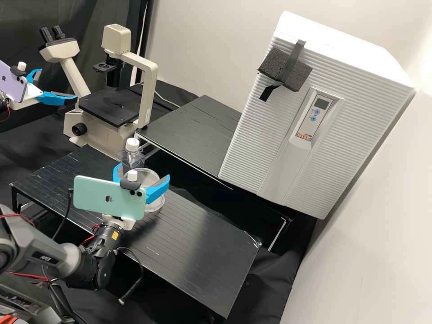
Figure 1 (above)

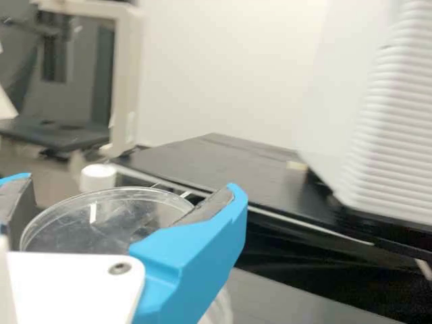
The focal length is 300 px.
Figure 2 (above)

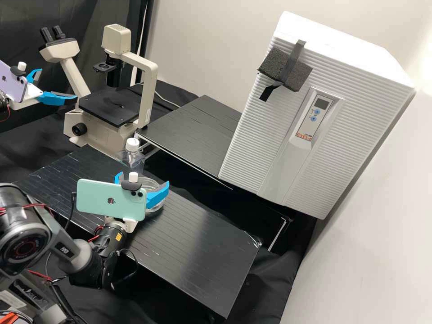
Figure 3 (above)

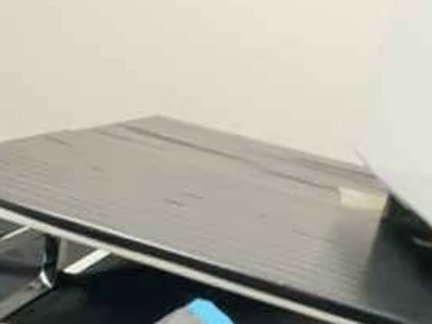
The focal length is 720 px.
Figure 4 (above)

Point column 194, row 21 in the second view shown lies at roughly 1.115 m from the camera.
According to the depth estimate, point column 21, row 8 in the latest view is 1.173 m from the camera.
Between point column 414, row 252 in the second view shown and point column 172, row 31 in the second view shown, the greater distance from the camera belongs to point column 172, row 31 in the second view shown.
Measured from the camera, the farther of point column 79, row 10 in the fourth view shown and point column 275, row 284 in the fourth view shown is point column 79, row 10 in the fourth view shown.
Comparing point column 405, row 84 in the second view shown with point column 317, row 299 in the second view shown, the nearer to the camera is point column 317, row 299 in the second view shown.
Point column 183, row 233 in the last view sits 0.453 m from the camera.
